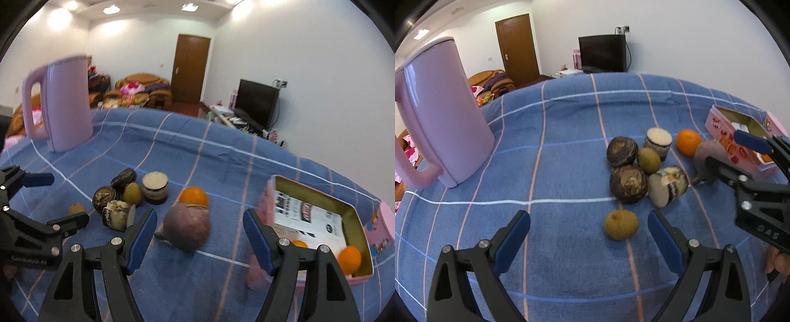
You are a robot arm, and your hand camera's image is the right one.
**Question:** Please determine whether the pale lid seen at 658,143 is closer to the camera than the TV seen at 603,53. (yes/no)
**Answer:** Yes.

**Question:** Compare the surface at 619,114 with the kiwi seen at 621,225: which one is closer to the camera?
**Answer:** The kiwi seen at 621,225.

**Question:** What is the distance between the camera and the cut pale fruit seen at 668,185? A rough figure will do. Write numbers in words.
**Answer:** Eleven centimetres.

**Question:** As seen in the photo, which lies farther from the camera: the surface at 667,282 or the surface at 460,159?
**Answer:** The surface at 460,159.

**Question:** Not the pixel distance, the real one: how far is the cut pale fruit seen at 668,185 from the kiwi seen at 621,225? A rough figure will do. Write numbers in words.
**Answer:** Five centimetres.

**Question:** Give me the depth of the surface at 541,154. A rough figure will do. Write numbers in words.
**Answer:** Nineteen centimetres.

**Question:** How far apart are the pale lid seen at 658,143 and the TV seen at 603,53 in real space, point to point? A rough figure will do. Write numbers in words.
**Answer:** One hundred sixty-six centimetres.

